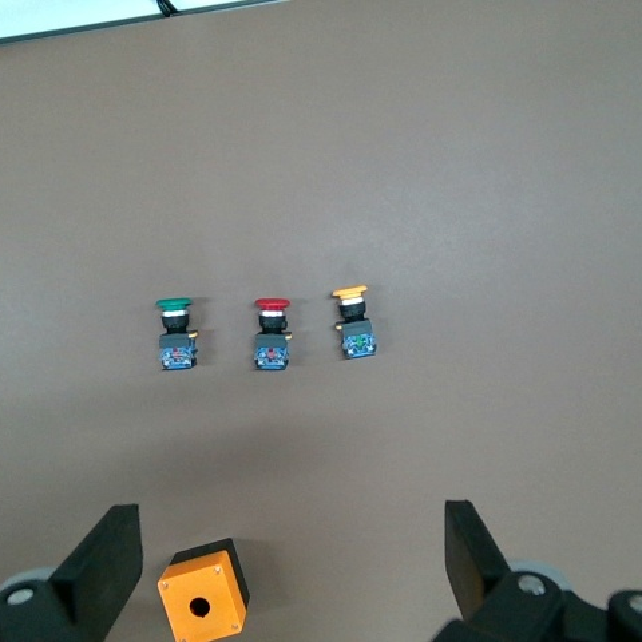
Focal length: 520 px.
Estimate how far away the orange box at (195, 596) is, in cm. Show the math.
True span: about 8.6 cm
Opposite edges: (164, 606), (243, 583)
Span in the image = sqrt((243 - 164)^2 + (606 - 583)^2) = 82 px
Depth = focal length * true span / span in the image = 520 * 8.6 / 82 = 54.5 cm
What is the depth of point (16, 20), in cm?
56.6
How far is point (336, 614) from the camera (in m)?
0.604
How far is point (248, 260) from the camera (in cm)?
58.8
